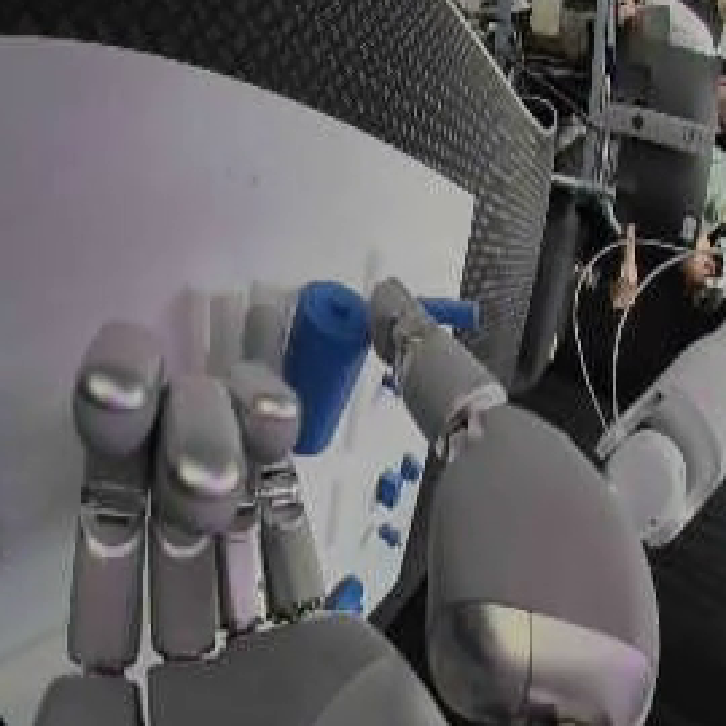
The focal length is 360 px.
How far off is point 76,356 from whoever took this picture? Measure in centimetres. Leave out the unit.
9.6

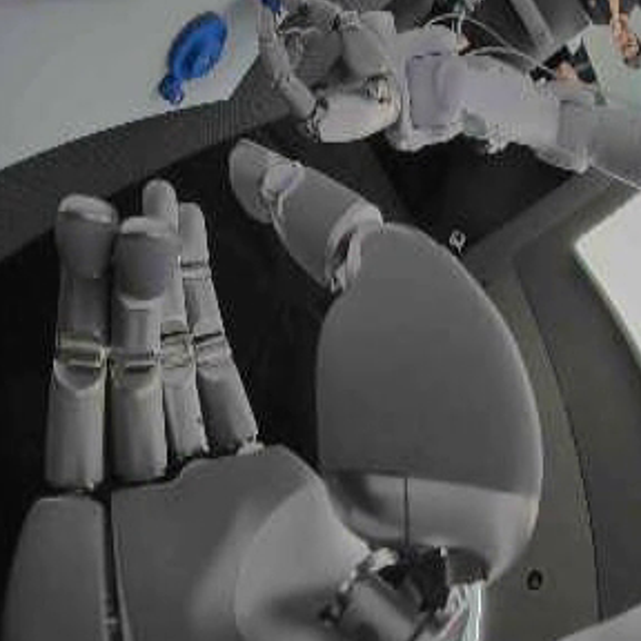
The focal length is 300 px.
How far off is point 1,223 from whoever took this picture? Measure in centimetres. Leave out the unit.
15.1

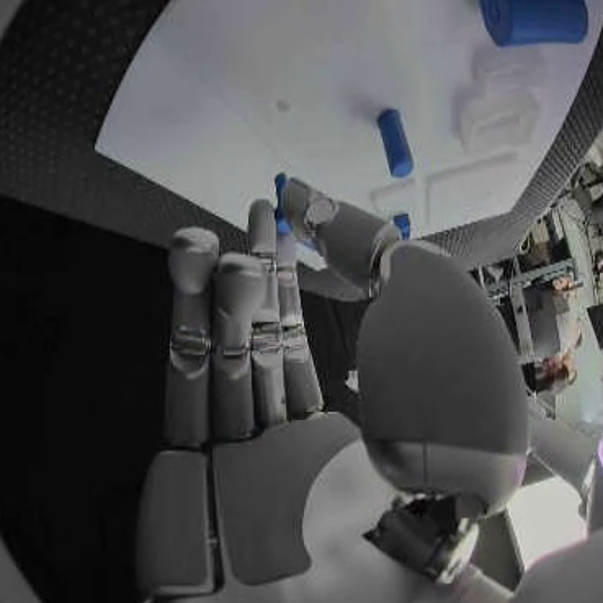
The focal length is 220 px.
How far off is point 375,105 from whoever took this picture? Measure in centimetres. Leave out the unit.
12.6

